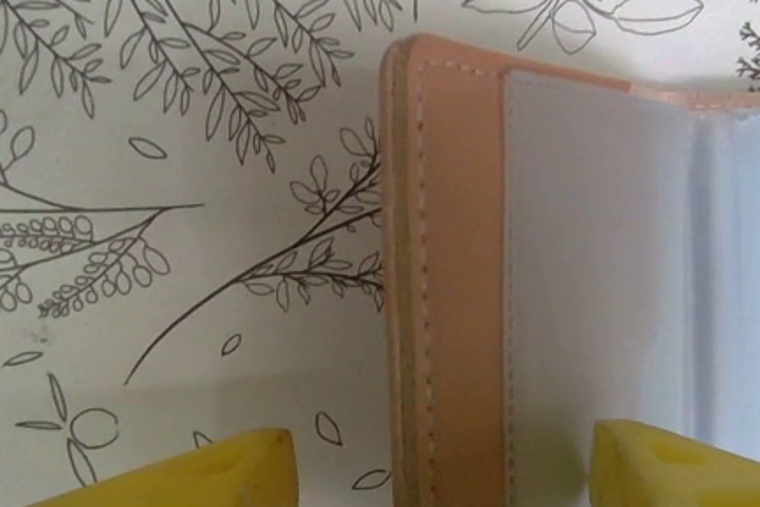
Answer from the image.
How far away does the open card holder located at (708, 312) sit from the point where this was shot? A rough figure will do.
Approx. 13 cm.
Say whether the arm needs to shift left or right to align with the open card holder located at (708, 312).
Right.
